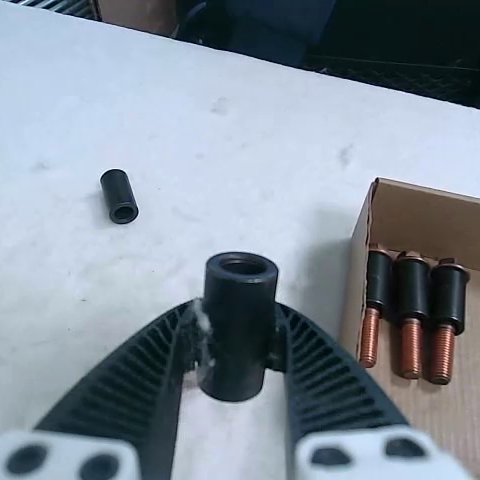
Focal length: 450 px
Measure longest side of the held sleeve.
Around 4.4 cm
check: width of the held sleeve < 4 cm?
Yes
